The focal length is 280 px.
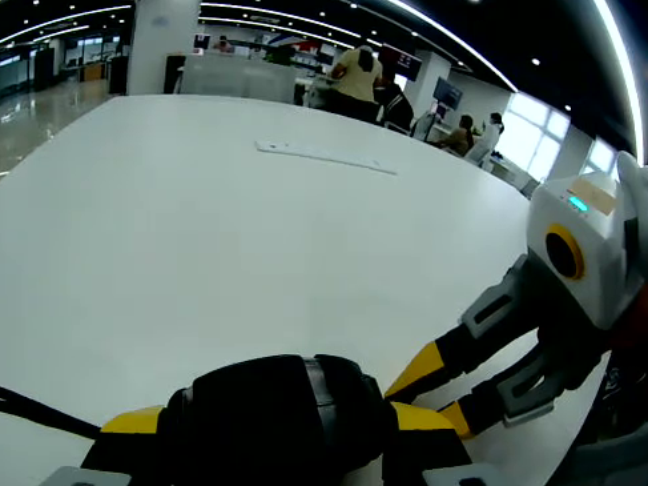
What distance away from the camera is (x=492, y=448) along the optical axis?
14.5cm

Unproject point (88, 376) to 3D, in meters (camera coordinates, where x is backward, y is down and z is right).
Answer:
(-0.111, 0.078, -0.141)

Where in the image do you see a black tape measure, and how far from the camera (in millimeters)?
[272, 436], 65 millimeters

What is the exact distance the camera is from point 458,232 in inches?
15.73

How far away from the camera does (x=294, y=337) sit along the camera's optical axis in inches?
7.26

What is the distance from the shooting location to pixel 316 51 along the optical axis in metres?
4.993

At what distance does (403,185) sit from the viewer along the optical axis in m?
0.477

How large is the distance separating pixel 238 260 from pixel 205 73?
1061mm

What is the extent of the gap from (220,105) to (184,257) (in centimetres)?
59.5

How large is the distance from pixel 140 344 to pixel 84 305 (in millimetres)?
60

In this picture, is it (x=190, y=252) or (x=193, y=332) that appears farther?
(x=190, y=252)

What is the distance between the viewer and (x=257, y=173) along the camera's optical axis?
1.183ft

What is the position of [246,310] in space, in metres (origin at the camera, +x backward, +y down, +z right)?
(-0.189, 0.048, -0.054)

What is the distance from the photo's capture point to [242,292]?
20.1 centimetres

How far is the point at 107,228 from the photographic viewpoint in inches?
8.21

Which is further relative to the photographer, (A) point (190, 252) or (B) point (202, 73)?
(B) point (202, 73)

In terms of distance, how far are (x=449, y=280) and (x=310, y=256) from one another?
160 millimetres

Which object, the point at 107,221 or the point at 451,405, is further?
the point at 107,221
